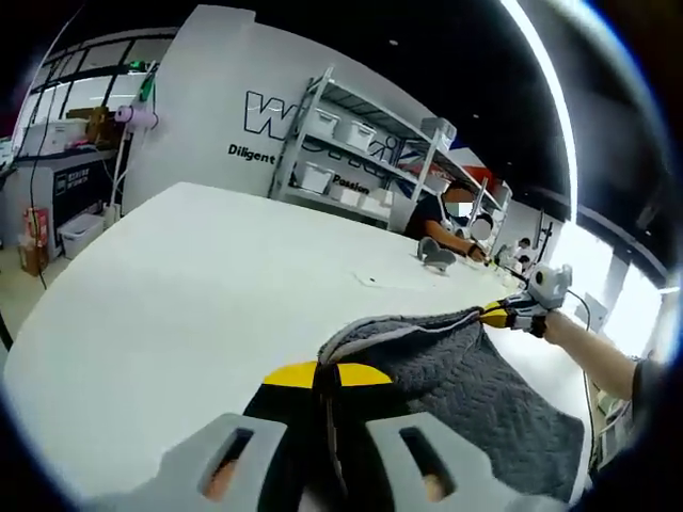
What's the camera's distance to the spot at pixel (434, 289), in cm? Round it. 52 cm
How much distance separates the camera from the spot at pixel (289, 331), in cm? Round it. 22 cm
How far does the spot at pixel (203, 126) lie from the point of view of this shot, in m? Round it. 1.70 m
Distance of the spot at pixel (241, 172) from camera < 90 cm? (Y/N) N
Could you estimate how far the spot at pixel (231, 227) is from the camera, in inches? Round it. 17 in
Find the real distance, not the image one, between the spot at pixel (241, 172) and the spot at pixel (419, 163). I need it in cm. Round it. 232 cm
